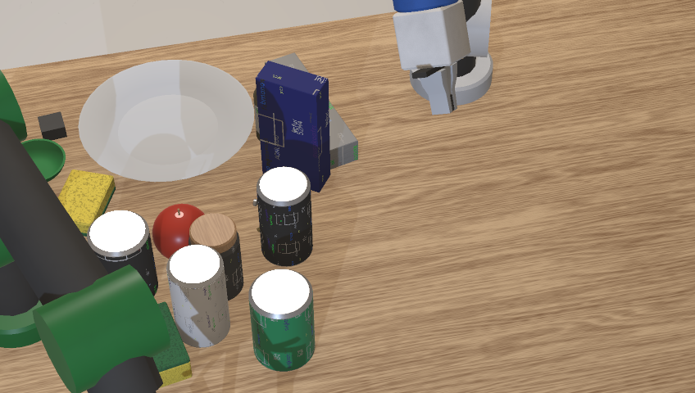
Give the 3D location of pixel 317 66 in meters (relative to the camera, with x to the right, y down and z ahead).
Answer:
(-0.043, -0.189, 1.997)

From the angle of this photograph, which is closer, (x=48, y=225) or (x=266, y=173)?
(x=48, y=225)

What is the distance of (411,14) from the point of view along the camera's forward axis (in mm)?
1420

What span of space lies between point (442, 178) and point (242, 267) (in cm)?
31.7

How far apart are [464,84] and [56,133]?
568 mm

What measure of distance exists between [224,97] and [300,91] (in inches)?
10.21

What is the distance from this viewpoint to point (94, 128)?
1891mm

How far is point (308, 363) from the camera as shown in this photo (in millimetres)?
1641

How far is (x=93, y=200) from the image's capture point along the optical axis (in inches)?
70.33

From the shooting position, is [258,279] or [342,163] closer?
[258,279]

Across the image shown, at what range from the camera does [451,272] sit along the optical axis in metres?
1.734

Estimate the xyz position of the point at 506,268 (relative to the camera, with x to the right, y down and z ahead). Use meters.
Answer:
(0.202, 0.092, 1.737)

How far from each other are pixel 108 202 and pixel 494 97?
562 millimetres

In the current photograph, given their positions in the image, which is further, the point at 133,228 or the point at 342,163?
the point at 342,163

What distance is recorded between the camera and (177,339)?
1.619 m

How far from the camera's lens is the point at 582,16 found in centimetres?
206.9

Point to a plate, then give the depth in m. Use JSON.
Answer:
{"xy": [165, 120], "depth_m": 1.917}

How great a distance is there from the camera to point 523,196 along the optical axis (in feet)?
5.974
